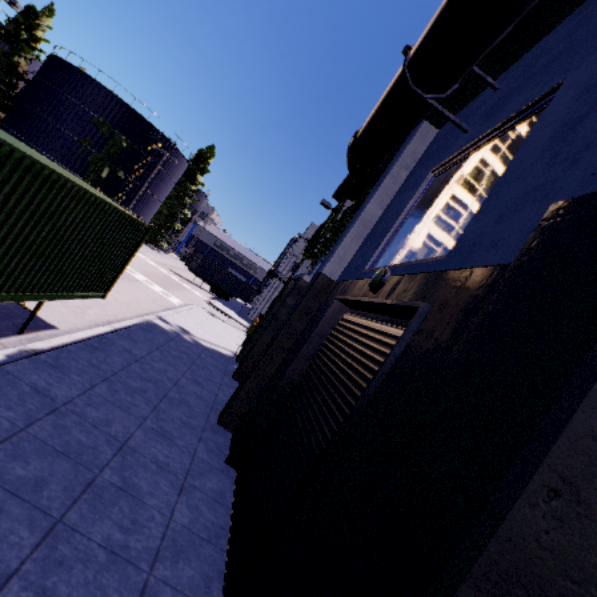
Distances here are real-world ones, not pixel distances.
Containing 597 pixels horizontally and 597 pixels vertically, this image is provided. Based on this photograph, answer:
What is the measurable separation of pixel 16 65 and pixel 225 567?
181 ft

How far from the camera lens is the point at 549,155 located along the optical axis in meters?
4.25

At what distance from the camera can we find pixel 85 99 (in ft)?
145

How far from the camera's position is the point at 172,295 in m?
31.3

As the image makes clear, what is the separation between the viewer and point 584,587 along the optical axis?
1533 millimetres

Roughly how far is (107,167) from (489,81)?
45.5m

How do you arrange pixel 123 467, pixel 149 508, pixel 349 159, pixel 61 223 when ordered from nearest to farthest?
pixel 149 508 < pixel 123 467 < pixel 61 223 < pixel 349 159

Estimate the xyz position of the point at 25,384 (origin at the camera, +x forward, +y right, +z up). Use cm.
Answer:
(723, -467, -148)

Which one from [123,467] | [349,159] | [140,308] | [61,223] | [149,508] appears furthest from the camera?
[140,308]

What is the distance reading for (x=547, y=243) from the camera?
228cm

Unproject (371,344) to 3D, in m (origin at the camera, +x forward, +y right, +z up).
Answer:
(6.45, 1.09, -0.70)

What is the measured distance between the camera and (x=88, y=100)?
1746 inches

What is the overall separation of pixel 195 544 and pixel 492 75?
1022cm

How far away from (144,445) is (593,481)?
25.3 feet

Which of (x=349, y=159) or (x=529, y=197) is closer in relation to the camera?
(x=529, y=197)

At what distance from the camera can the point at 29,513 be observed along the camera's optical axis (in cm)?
479

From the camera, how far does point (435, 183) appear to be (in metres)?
8.69

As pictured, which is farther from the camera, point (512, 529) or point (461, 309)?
point (461, 309)

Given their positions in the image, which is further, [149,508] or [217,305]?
[217,305]

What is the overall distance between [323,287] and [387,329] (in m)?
5.35

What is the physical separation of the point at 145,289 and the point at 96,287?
15.6 metres

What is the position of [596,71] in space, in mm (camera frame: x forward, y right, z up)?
(4508, 3095, 2359)

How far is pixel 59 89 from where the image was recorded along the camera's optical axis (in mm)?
44383
